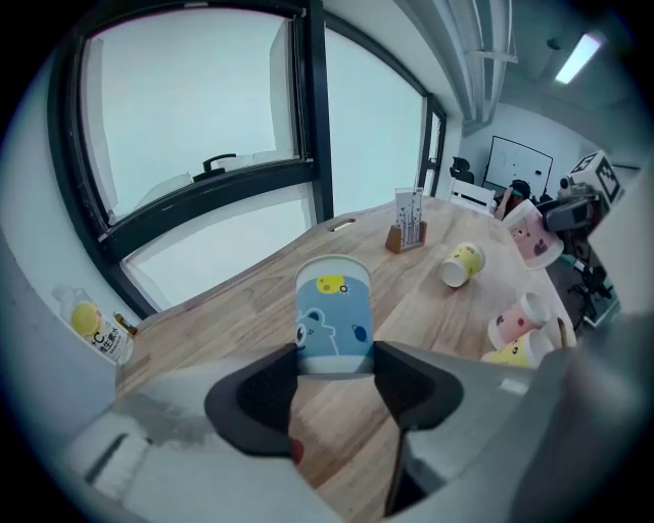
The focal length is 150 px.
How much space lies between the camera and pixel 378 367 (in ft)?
0.261

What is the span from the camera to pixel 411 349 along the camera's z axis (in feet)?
0.229

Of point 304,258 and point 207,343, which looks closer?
point 207,343

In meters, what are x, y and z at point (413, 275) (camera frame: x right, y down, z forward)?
(0.164, 0.020, 0.288)

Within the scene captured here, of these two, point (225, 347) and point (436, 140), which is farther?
point (436, 140)

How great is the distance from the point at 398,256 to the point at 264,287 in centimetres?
29.5

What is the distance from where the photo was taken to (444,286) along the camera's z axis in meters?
0.258

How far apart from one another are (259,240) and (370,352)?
69.5 cm

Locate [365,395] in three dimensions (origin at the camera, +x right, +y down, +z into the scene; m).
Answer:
(0.039, 0.148, 0.142)

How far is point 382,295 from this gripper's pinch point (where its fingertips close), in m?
0.165

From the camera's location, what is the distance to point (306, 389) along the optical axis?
0.151 meters

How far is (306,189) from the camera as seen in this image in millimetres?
708

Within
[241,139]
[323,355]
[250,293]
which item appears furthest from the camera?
[241,139]

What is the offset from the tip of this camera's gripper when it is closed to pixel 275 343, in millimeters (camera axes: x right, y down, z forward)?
(-87, 57, 87)

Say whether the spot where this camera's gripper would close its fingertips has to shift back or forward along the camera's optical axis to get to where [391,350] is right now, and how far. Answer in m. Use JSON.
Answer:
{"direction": "back", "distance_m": 0.036}

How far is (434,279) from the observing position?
0.275 meters

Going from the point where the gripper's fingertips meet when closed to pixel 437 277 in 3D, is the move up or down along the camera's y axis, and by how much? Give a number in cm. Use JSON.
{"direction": "up", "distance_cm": 2.9}

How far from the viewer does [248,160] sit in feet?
1.639

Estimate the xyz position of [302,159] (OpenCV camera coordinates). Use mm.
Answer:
(-124, -465, 594)

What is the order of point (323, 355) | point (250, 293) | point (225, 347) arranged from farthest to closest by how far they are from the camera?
point (250, 293) → point (225, 347) → point (323, 355)

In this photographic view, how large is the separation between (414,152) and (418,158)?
0.185 m

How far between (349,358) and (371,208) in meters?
0.604

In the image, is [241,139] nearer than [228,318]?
No

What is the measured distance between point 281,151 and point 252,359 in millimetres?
764

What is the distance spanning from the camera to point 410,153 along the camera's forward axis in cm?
129.0

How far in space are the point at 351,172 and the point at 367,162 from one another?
0.605 ft

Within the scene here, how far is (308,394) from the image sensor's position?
0.146 meters
